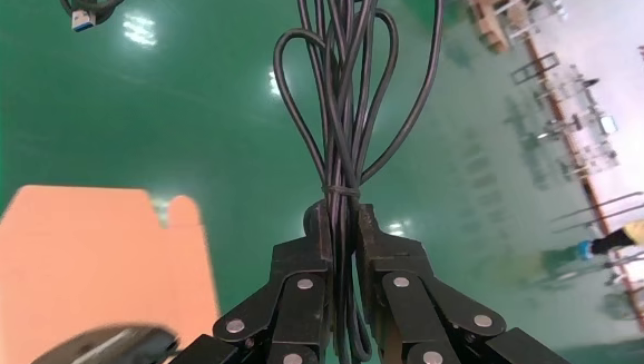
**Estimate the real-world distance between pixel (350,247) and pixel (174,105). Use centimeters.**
70.7

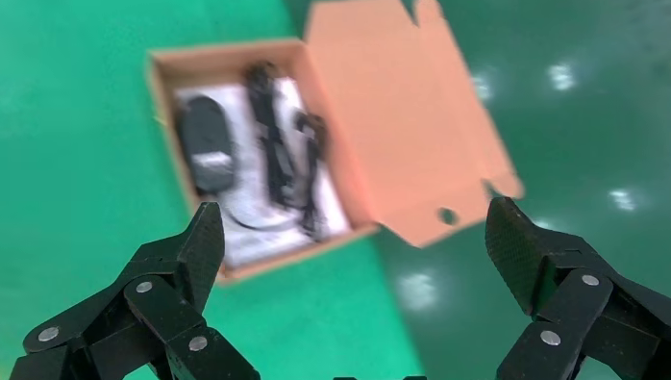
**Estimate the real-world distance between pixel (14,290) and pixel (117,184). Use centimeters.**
12.5

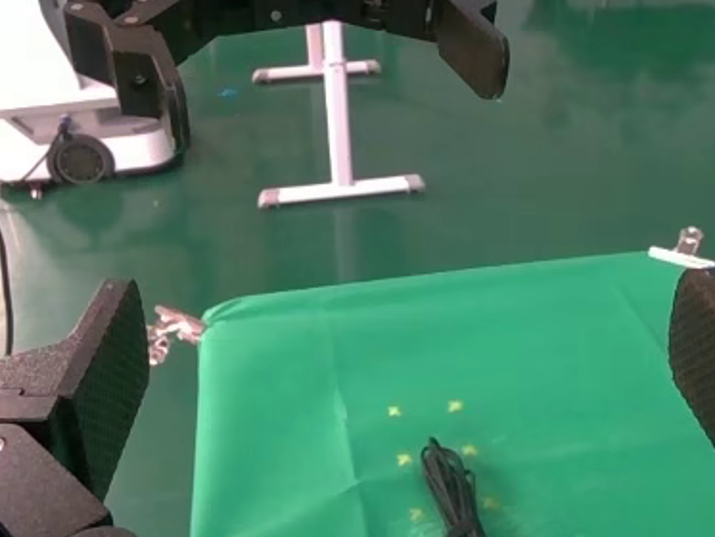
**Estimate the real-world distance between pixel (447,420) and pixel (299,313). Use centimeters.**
21.6

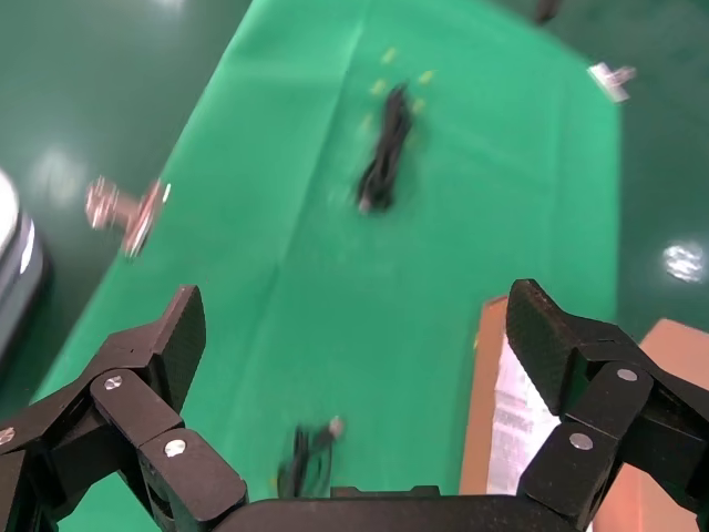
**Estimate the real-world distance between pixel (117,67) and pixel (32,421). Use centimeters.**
53.1

